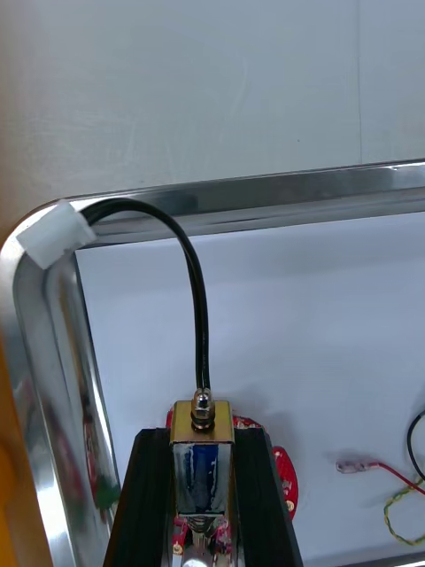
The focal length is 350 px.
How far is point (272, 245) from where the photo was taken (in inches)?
6.77

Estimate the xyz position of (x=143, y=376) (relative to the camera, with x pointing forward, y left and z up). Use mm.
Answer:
(177, 31, -52)

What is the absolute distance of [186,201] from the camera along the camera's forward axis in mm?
138

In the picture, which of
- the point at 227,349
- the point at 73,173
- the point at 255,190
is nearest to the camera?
the point at 255,190

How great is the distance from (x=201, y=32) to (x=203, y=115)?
0.116ft

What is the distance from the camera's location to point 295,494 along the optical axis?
0.180 meters

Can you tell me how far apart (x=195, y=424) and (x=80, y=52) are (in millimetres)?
158

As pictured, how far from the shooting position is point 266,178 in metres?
0.137

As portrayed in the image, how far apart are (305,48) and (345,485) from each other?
0.234 meters

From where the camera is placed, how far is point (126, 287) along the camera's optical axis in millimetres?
168

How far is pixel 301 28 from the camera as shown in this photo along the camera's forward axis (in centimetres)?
15.7

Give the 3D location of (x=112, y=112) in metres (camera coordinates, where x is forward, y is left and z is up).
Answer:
(0.156, 0.041, 0.073)

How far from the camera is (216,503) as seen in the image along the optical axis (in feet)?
0.322

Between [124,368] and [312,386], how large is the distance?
0.101m

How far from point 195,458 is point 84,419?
0.310 feet

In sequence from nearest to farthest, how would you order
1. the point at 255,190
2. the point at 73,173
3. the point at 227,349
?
the point at 255,190, the point at 73,173, the point at 227,349

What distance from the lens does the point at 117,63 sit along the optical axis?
15.2 cm

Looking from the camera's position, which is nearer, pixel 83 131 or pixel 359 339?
pixel 83 131

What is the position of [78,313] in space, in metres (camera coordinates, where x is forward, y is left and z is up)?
(0.167, 0.060, -0.018)

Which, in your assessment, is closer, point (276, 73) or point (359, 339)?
point (276, 73)

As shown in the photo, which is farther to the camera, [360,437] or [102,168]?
[360,437]

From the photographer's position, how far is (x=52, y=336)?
0.156 metres
